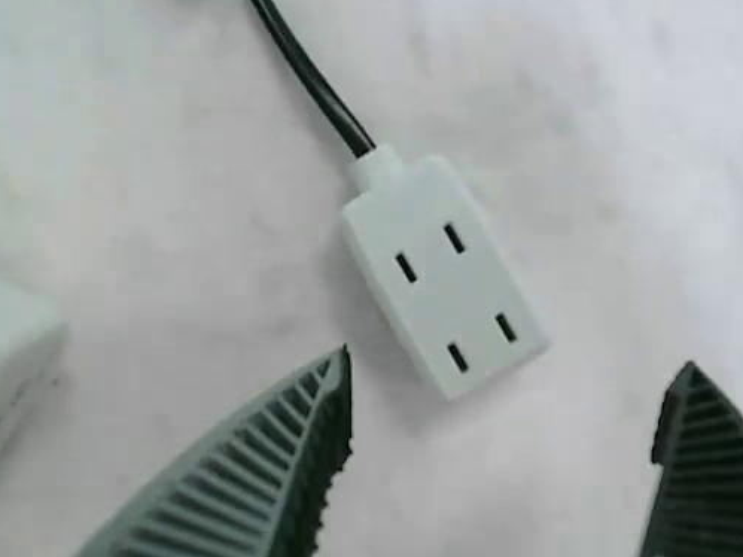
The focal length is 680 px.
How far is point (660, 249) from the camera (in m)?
0.149
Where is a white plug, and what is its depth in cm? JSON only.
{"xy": [444, 288], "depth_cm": 14.8}
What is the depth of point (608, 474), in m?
0.155
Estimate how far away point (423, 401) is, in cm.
15.2
